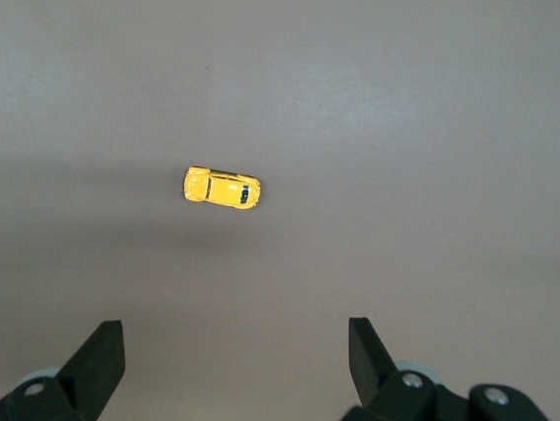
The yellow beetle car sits 0.353 metres from the gripper's fingertips.
